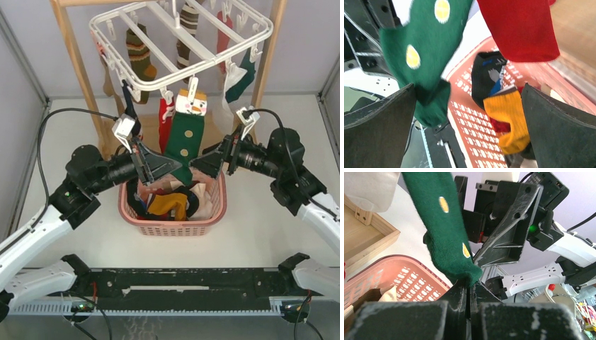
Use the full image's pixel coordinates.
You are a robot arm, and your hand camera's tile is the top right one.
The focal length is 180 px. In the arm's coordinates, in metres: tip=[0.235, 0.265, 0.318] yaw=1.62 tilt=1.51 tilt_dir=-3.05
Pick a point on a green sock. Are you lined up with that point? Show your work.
Green sock: at (429, 41)
Going straight down, the gripper lands at: (562, 148)
Gap right in the picture ≈ -0.007 m
Gap up in the picture ≈ 0.024 m
Picture right, in the arm's axes = (cos(yaw), sin(yaw)) = (cos(1.62), sin(1.62)) = (-0.049, 0.999)
Picture up, in the arm's axes = (-sin(yaw), cos(yaw)) = (-0.999, -0.049)
Move = gap right × picture right + gap up × picture up = -0.007 × (-0.049, 0.999) + 0.024 × (-0.999, -0.049) = (-0.024, -0.008) m
New position = tip + move = (0.235, 0.265) + (-0.024, -0.008) = (0.211, 0.257) m
Distance to move = √((-0.024)² + (-0.008)²) = 0.025 m
Lined up (within 0.02 m)? 0.025 ≥ 0.02, so no
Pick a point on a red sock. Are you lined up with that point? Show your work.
Red sock: at (519, 15)
Going straight down, the gripper lands at: (562, 148)
Gap right in the picture ≈ 0.045 m, after correcting for the viewing angle (in raw pixels, the point is left of the landing spot)
Gap up in the picture ≈ 0.083 m
Picture right, in the arm's axes = (cos(yaw), sin(yaw)) = (cos(1.62), sin(1.62)) = (-0.049, 0.999)
Picture up, in the arm's axes = (-sin(yaw), cos(yaw)) = (-0.999, -0.049)
Move = gap right × picture right + gap up × picture up = 0.045 × (-0.049, 0.999) + 0.083 × (-0.999, -0.049) = (-0.085, 0.041) m
New position = tip + move = (0.235, 0.265) + (-0.085, 0.041) = (0.150, 0.306) m
Distance to move = √((-0.085)² + 0.041²) = 0.094 m
Lined up (within 0.02 m)? 0.094 ≥ 0.02, so no
